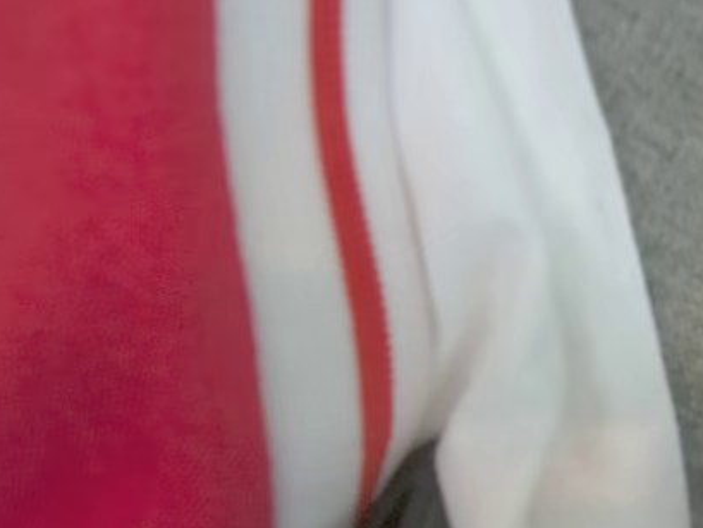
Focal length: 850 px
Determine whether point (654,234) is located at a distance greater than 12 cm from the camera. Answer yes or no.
No
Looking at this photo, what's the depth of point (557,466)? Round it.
3 in
